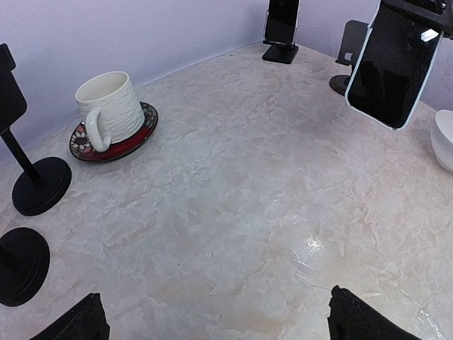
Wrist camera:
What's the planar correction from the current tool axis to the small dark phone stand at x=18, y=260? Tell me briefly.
It's 247 mm to the left and 121 mm down.
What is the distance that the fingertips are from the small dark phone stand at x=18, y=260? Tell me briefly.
It measures 303 mm.
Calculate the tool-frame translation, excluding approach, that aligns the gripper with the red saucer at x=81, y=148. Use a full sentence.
It's 218 mm to the left and 47 mm down in the gripper's frame.
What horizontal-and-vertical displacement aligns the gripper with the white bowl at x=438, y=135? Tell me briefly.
Move 330 mm to the right and 15 mm up.
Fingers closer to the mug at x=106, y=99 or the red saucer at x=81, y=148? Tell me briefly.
It would be the mug.
